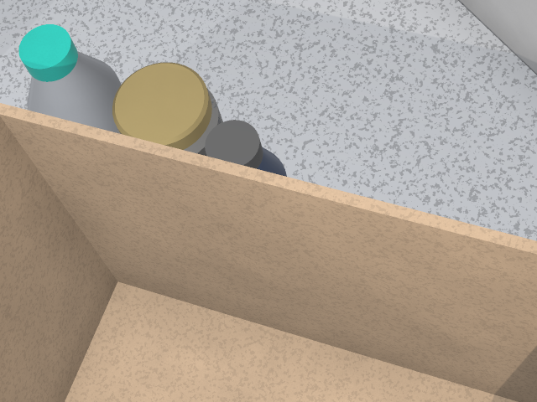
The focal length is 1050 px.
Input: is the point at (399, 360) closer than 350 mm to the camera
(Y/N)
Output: N
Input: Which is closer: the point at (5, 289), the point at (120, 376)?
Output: the point at (5, 289)
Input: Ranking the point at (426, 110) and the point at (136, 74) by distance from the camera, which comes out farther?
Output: the point at (426, 110)
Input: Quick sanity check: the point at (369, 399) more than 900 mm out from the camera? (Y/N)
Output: N
